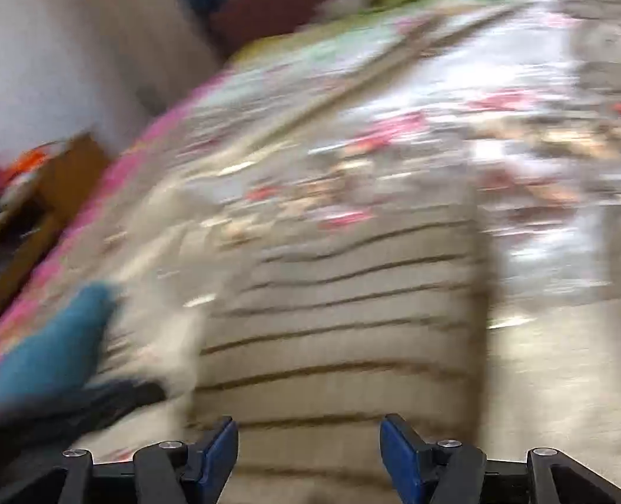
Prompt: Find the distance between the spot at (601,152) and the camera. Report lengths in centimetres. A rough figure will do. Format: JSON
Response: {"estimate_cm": 30}

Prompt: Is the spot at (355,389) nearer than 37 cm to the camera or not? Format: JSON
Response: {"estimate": true}

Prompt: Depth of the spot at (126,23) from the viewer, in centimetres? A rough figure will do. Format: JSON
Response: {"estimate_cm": 209}

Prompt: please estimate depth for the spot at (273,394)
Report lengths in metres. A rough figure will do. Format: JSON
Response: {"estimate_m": 0.23}

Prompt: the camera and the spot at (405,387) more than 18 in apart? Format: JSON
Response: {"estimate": false}

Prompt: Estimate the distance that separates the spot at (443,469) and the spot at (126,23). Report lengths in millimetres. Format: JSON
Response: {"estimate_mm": 2651}

